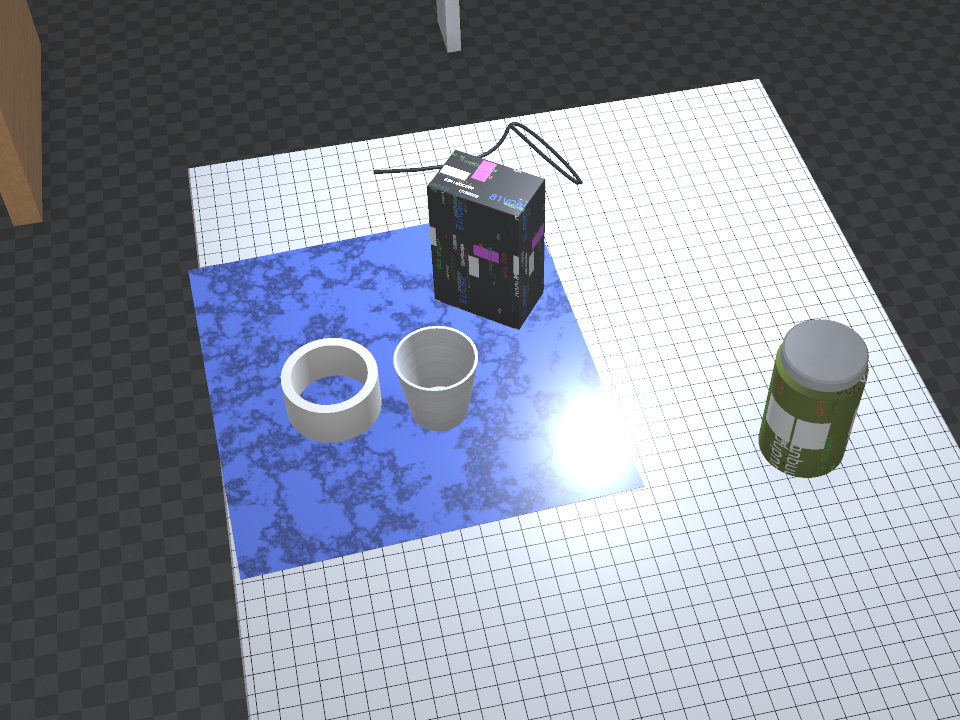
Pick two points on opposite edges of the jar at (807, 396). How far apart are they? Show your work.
Physical span ~ 8.0 cm
Edges: (769, 387), (857, 409)
Span in pixels = sqrt((857 - 769)**2 + (409 - 387)**2) = 91 px
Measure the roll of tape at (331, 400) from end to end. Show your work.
Physical span ~ 10.5 cm
Edges: (324, 339), (337, 441)
Span in pixels = sqrt((337 - 324)**2 + (441 - 339)**2) = 103 px
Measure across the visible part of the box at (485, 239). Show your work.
Physical span ~ 11.6 cm
Edges: (430, 239), (544, 241)
Span in pixels = sqrt((544 - 430)**2 + (241 - 239)**2) = 114 px
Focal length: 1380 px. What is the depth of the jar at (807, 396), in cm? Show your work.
Depth = focal length * physical span / span in pixels = 1380 * 8.0 / 91 = 121.3 cm
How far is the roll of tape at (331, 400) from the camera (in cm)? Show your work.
Depth = focal length * physical span / span in pixels = 1380 * 10.5 / 103 = 140.7 cm
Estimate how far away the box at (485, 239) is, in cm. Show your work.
Depth = focal length * physical span / span in pixels = 1380 * 11.6 / 114 = 140.4 cm
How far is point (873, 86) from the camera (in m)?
3.12
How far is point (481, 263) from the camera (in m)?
1.40
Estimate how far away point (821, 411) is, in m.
1.24
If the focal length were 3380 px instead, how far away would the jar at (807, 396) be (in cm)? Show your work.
Depth = focal length * physical span / span in pixels = 3380 * 8.0 / 91 = 297.1 cm
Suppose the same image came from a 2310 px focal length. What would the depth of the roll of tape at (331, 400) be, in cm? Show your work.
Depth = focal length * physical span / span in pixels = 2310 * 10.5 / 103 = 235.5 cm
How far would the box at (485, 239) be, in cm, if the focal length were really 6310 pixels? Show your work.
Depth = focal length * physical span / span in pixels = 6310 * 11.6 / 114 = 642.1 cm
